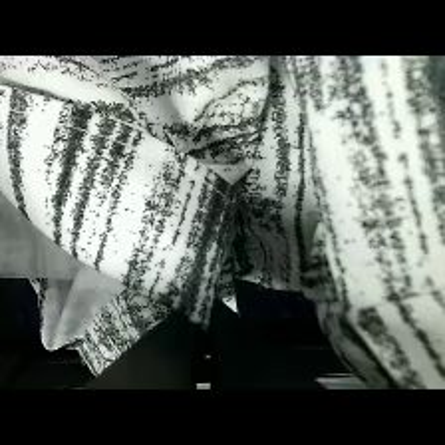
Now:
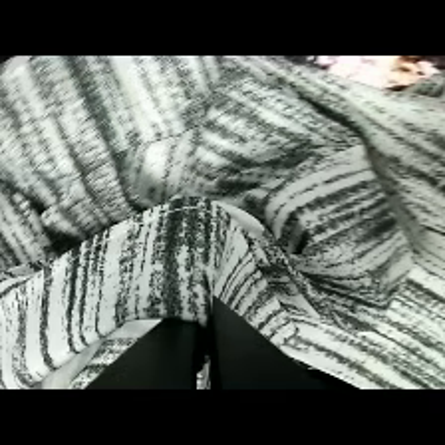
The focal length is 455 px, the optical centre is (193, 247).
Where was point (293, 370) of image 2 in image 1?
on the gripper
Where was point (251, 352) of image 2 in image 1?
on the gripper
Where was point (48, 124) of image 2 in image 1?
out of view
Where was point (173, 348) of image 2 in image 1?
on the gripper
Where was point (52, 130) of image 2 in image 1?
out of view
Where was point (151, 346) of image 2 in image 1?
on the gripper
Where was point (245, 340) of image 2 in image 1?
on the gripper
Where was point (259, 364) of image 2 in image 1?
on the gripper
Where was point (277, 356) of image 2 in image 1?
on the gripper
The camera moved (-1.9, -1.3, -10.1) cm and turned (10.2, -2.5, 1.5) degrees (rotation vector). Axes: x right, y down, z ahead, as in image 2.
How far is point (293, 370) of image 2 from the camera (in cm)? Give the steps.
In image 1: it moves with the camera, so can't triangulate
Depth by eye ~ 9.4 cm
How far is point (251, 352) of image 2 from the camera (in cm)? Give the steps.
In image 1: it moves with the camera, so can't triangulate
Depth by eye ~ 10.2 cm
